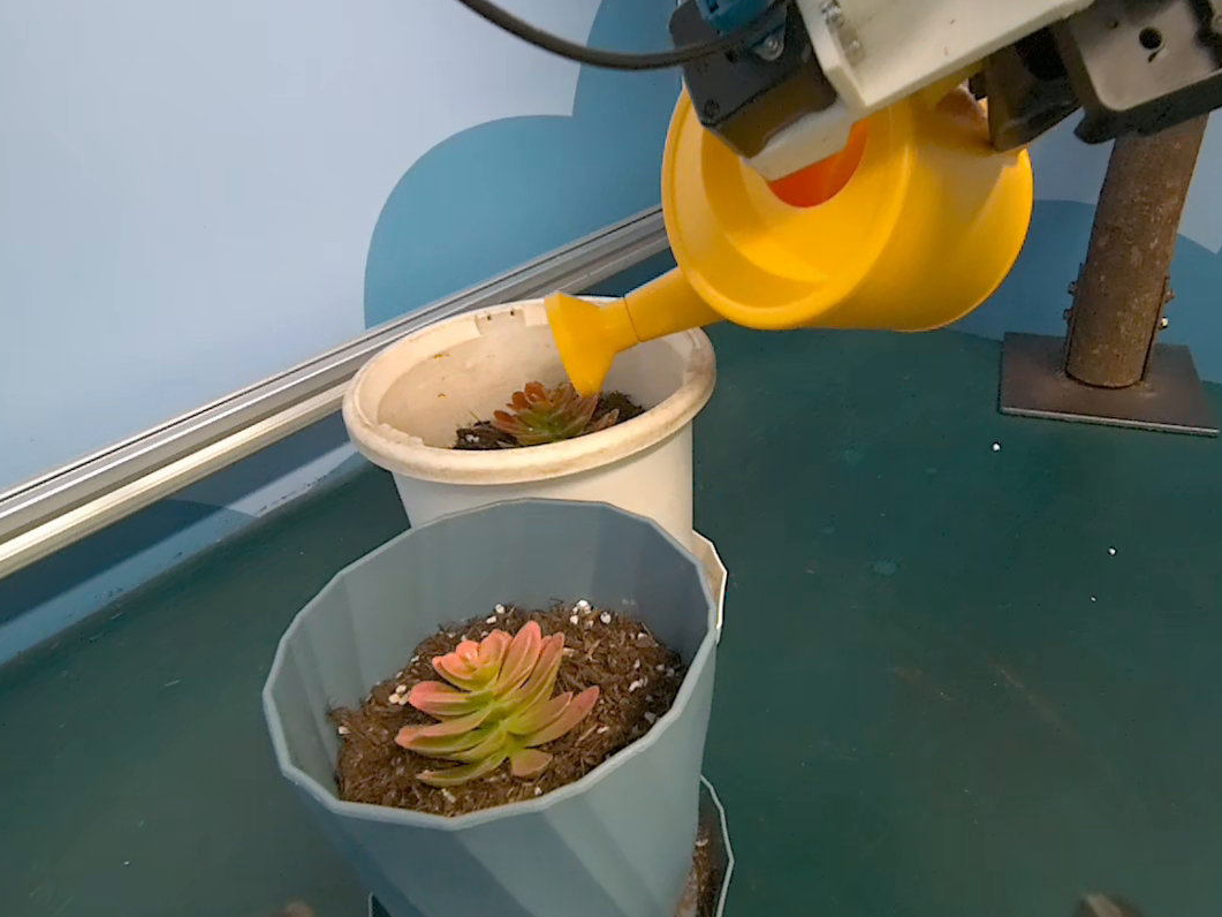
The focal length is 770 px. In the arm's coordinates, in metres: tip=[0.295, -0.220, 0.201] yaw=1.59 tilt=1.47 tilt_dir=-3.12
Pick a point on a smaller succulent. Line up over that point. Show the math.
Smaller succulent: pixel (546, 414)
Spot straight below the gripper: below the picture
Gap right in the picture: about -0.074 m
Gap up in the picture: about 0.259 m
Picture right, in the arm's axes = (cos(yaw), sin(yaw)) = (cos(1.59), sin(1.59)) = (-0.019, 1.000)
Picture up, in the arm's axes = (-sin(yaw), cos(yaw)) = (-1.000, -0.019)
Move = gap right * picture right + gap up * picture up = -0.074 * (-0.019, 1.000) + 0.259 * (-1.000, -0.019) = (-0.258, -0.079) m
Goal = tip + move = (0.295, -0.220) + (-0.258, -0.079) = (0.037, -0.299) m
Length of the move = sqrt((-0.258)^2 + (-0.079)^2) = 0.270 m
Lined up before the move (within 0.02 m)? 0.270 >= 0.02, so no
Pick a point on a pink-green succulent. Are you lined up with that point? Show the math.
Pink-green succulent: pixel (494, 707)
Spot straight below the gripper: below the picture
Gap right in the picture: about -0.070 m
Gap up in the picture: about 0.115 m
Picture right, in the arm's axes = (cos(yaw), sin(yaw)) = (cos(1.59), sin(1.59)) = (-0.019, 1.000)
Picture up, in the arm's axes = (-sin(yaw), cos(yaw)) = (-1.000, -0.019)
Move = gap right * picture right + gap up * picture up = -0.070 * (-0.019, 1.000) + 0.115 * (-1.000, -0.019) = (-0.114, -0.072) m
Goal = tip + move = (0.295, -0.220) + (-0.114, -0.072) = (0.181, -0.292) m
Length of the move = sqrt((-0.114)^2 + (-0.072)^2) = 0.135 m
Lined up (within 0.02 m)? 0.135 >= 0.02, so no
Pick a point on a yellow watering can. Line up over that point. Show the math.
Yellow watering can: pixel (851, 241)
Spot straight below the gripper: below the picture
Gap right in the picture: about 0.048 m
Gap up in the picture: about 0.180 m
Picture right, in the arm's axes = (cos(yaw), sin(yaw)) = (cos(1.59), sin(1.59)) = (-0.019, 1.000)
Picture up, in the arm's axes = (-sin(yaw), cos(yaw)) = (-1.000, -0.019)
Move = gap right * picture right + gap up * picture up = 0.048 * (-0.019, 1.000) + 0.180 * (-1.000, -0.019) = (-0.181, 0.045) m
Goal = tip + move = (0.295, -0.220) + (-0.181, 0.045) = (0.114, -0.175) m
Length of the move = sqrt((-0.181)^2 + 0.045^2) = 0.187 m
Lined up before the move (within 0.02 m)? 0.187 >= 0.02, so no
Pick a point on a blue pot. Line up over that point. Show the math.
Blue pot: pixel (529, 874)
Spot straight below the gripper: below the picture
Gap right in the picture: about -0.048 m
Gap up in the picture: about 0.060 m
Picture right, in the arm's axes = (cos(yaw), sin(yaw)) = (cos(1.59), sin(1.59)) = (-0.019, 1.000)
Picture up, in the arm's axes = (-sin(yaw), cos(yaw)) = (-1.000, -0.019)
Move = gap right * picture right + gap up * picture up = -0.048 * (-0.019, 1.000) + 0.060 * (-1.000, -0.019) = (-0.059, -0.049) m
Goal = tip + move = (0.295, -0.220) + (-0.059, -0.049) = (0.236, -0.269) m
Length of the move = sqrt((-0.059)^2 + (-0.049)^2) = 0.077 m
Lined up before the move (within 0.02 m)? 0.077 >= 0.02, so no
